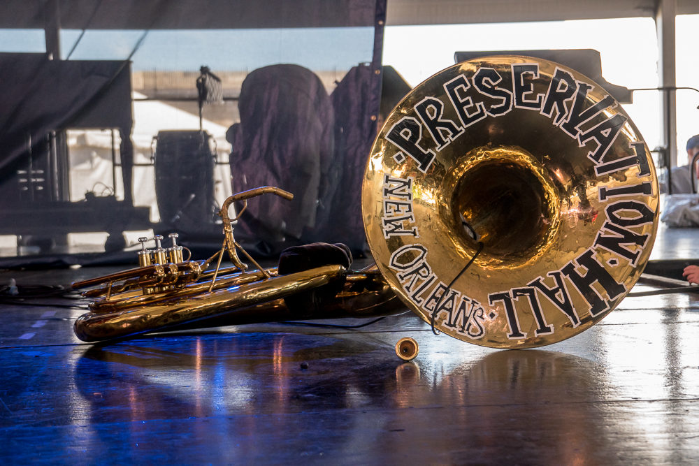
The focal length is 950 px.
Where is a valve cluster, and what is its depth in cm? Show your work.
Pixel: (160, 251)
Opposite edges: (138, 254), (184, 248)
Size in pixels = √((184 - 138)² + (254 - 248)²) = 46 px
Real size ≈ 11.0 cm
Distance from the camera = focal length × real size / size in pixels = 950 × 11.0 / 46 = 227.2 cm
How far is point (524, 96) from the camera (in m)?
1.919
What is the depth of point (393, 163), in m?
1.934
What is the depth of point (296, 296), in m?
2.186
